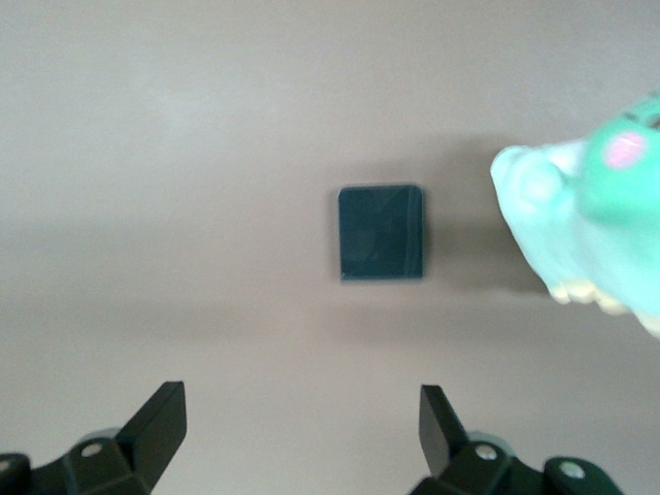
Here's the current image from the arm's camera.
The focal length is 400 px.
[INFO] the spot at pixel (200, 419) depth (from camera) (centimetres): 40
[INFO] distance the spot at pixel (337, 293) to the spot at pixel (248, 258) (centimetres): 9
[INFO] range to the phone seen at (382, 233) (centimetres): 35
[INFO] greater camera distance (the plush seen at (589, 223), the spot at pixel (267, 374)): spot at pixel (267, 374)
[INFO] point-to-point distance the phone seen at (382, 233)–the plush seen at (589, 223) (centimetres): 16
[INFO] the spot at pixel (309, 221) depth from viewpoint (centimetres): 35
